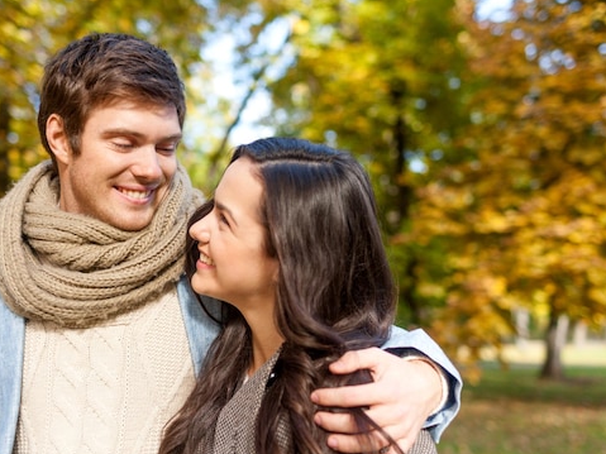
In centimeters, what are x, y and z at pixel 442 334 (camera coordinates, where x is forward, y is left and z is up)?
(820, -167, -129)

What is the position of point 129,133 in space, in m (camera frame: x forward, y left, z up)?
(1.87, 0.49, 0.26)

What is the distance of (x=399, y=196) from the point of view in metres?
11.8

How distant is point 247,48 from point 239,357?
10.4m

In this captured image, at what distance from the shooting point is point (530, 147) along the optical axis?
906 cm

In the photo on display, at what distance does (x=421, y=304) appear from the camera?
36.5ft

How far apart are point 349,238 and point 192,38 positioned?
789 centimetres

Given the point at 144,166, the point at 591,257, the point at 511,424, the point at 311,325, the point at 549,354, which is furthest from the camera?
the point at 549,354

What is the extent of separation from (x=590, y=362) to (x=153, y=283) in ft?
93.5

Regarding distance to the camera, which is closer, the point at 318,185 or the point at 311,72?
the point at 318,185

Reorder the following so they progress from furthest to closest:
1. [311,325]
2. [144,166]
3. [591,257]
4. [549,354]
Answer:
[549,354] → [591,257] → [144,166] → [311,325]

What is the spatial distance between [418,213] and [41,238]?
783 centimetres

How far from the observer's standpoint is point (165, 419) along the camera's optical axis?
1818 mm

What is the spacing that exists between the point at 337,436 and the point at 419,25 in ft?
33.0

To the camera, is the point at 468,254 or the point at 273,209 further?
the point at 468,254

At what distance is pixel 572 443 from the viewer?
872 cm

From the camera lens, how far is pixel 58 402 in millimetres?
1797

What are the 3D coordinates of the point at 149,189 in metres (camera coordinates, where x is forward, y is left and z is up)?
(1.93, 0.44, 0.11)

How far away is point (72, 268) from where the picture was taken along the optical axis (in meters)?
1.86

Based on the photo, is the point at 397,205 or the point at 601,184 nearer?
the point at 601,184

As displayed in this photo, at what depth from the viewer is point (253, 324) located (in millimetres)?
1773

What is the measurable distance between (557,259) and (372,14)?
5049 mm

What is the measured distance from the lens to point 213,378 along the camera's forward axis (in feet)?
5.88
